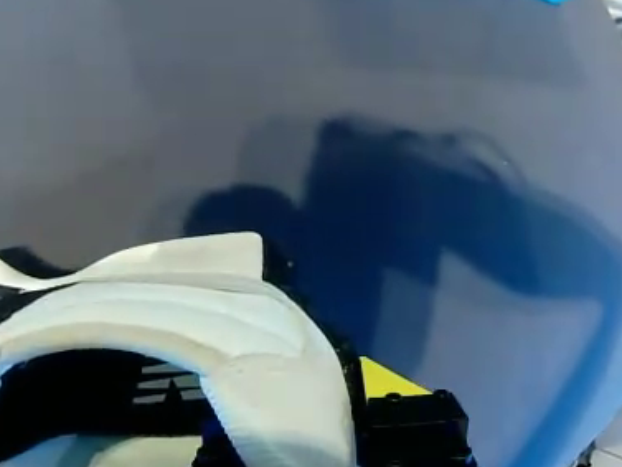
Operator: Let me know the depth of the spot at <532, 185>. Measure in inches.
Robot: 10.7 in.
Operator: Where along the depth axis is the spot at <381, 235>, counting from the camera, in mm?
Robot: 226 mm.
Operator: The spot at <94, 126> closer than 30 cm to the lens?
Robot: Yep.
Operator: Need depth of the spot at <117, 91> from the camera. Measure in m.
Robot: 0.181 m.
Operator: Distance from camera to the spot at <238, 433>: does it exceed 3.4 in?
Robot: Nope.
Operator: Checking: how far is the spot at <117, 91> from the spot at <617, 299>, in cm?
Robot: 58.0 cm.
